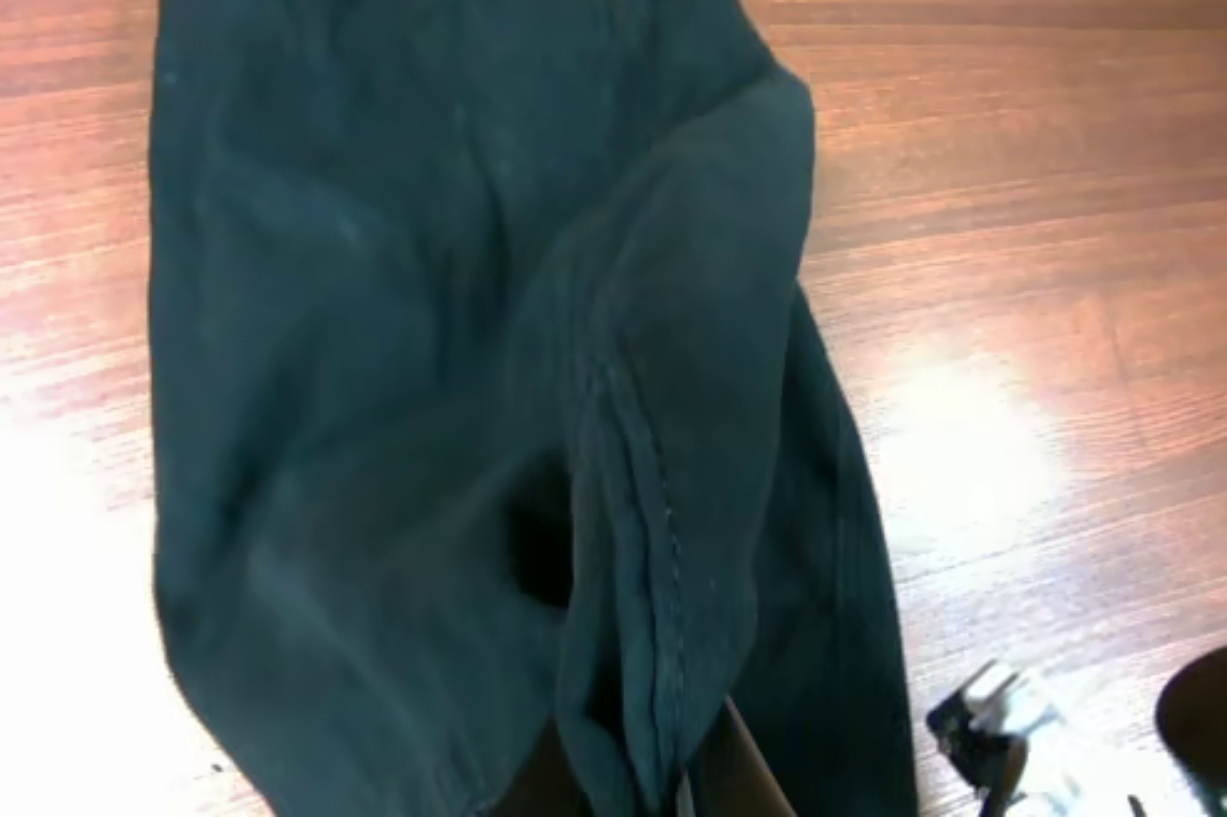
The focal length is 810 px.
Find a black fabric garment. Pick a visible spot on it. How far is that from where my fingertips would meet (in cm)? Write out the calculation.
Where the fingertips would meet: at (645, 693), depth: about 9.5 cm
Black fabric garment: at (520, 507), depth: about 30.0 cm
Ahead = object depth - fingertip depth = 30.0 - 9.5 = 20.5 cm
Right of the fingertips: about -4.9 cm
Down from the fingertips: about 0.3 cm
Distance = sqrt(ahead^2 + right^2 + down^2) = sqrt(20.5^2 + (-4.9)^2 + 0.3^2) = 21.1 cm
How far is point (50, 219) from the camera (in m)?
0.33
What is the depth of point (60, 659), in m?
0.30
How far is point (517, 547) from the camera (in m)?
0.29
